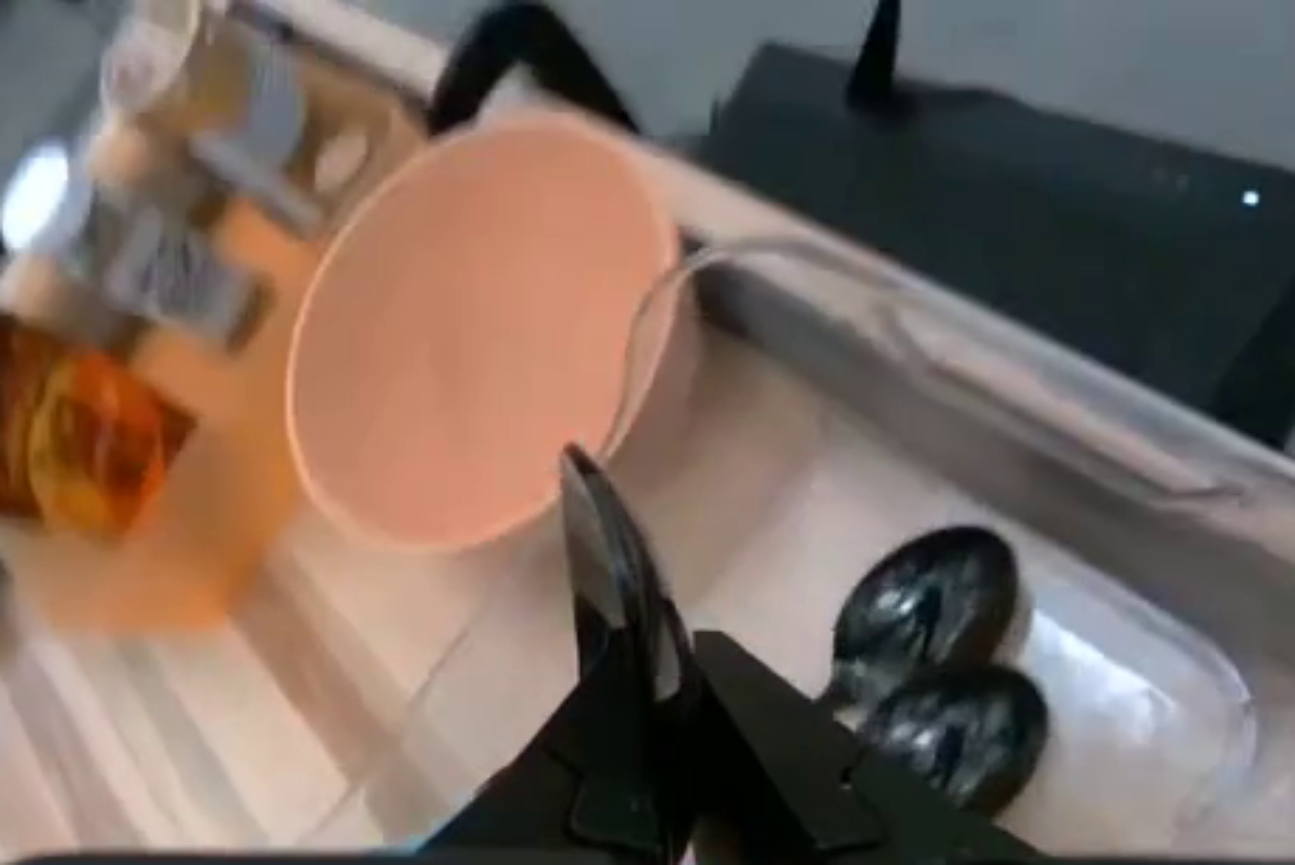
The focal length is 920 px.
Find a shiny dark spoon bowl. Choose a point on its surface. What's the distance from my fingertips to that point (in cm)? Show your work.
Where the fingertips would meet: at (674, 667), depth ≈ 10.9 cm
Shiny dark spoon bowl: at (933, 607), depth ≈ 23.6 cm
Ahead = object depth - fingertip depth = 23.6 - 10.9 = 12.7 cm
Right of the fingertips ≈ 7.9 cm
Down from the fingertips ≈ 0.6 cm
Distance = sqrt(ahead^2 + right^2 + down^2) = sqrt(12.7^2 + 7.9^2 + 0.6^2) = 15.0 cm
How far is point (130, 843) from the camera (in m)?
0.40
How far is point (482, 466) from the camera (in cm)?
32.3
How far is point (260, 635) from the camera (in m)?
0.40
